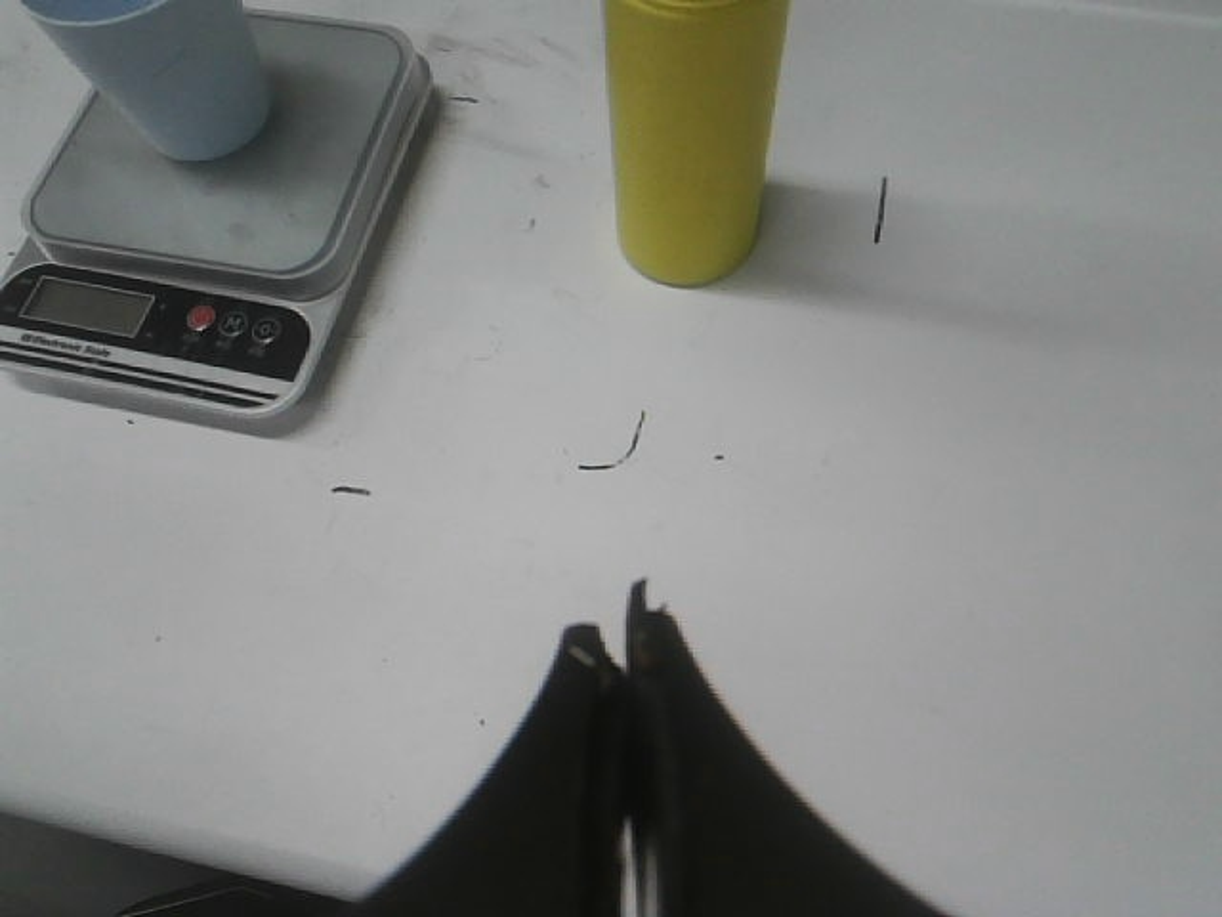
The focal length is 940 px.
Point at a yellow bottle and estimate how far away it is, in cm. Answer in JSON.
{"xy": [694, 65], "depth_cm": 30.0}
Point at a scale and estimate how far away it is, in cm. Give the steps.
Pixel: (172, 285)
Endpoints: (62, 140), (361, 266)
Apparent span = √((361 − 62)² + (266 − 140)²) = 324 px
Actual span ≈ 14.9 cm
Depth = focal length × actual span ÷ apparent span = 940 × 14.9 ÷ 324 = 43.2 cm
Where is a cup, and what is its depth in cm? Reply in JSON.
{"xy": [176, 65], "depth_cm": 35.3}
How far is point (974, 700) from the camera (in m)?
0.328
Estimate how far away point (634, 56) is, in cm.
29.9
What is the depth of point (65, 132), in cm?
42.0
